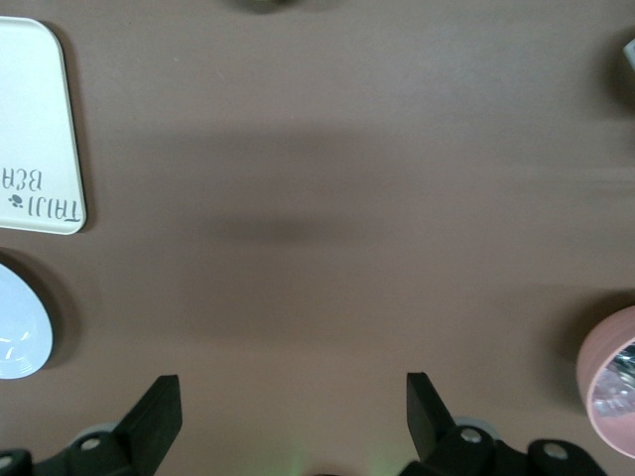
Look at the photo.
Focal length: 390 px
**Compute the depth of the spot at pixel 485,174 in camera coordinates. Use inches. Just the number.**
17.4

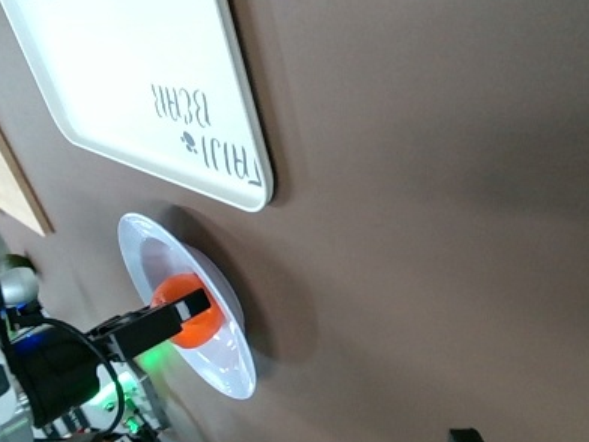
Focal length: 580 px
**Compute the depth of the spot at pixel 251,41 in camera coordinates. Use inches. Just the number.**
13.7

